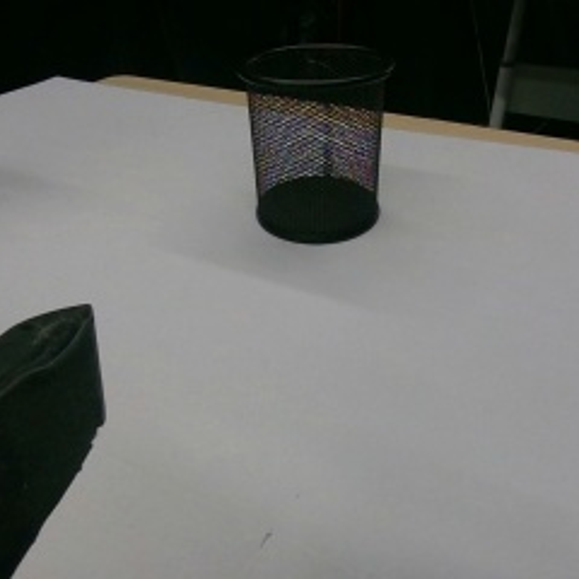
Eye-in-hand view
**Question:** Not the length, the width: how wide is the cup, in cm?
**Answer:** 7.5

